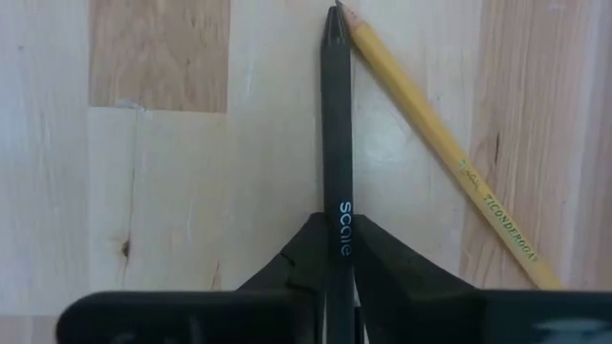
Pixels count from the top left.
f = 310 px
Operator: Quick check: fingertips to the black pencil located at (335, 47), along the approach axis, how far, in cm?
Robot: 0.6 centimeters
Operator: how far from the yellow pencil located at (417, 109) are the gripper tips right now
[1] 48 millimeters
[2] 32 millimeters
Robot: [1]
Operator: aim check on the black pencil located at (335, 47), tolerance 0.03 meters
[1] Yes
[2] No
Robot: [2]
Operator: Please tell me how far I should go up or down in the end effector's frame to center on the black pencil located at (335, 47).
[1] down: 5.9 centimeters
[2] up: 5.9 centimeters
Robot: [2]
